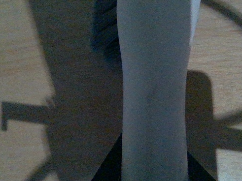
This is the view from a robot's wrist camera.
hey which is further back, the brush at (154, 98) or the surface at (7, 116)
The surface at (7, 116).
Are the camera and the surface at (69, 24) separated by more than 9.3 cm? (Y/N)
Y.
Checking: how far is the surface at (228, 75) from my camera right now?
~10.5 cm.
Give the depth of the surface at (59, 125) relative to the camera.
~12.3 cm.
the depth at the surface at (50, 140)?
~12.3 cm.
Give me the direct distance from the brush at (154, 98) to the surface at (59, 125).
~7.7 cm.
